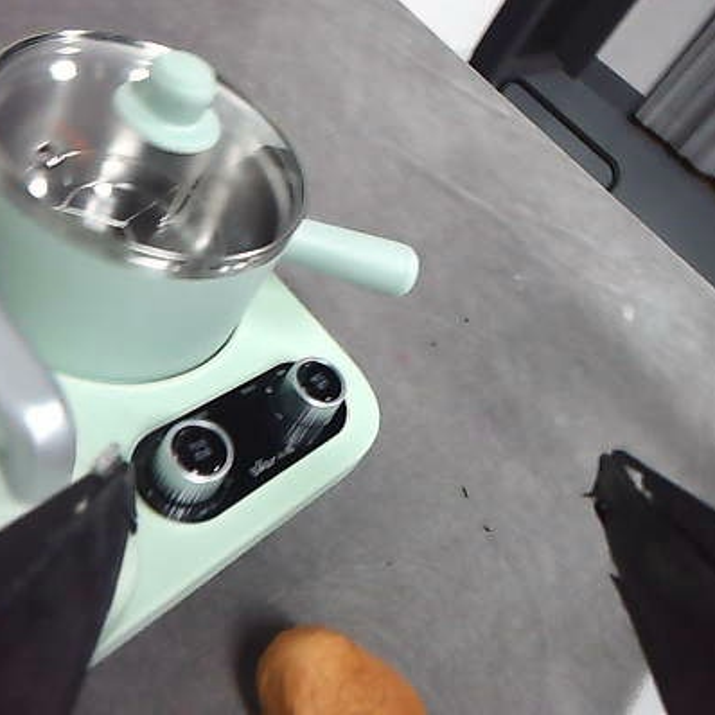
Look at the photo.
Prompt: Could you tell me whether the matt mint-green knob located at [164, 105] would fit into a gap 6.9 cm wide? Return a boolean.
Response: True

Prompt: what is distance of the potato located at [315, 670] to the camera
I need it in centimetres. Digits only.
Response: 37.0

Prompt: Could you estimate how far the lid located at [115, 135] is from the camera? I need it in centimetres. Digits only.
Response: 37.3

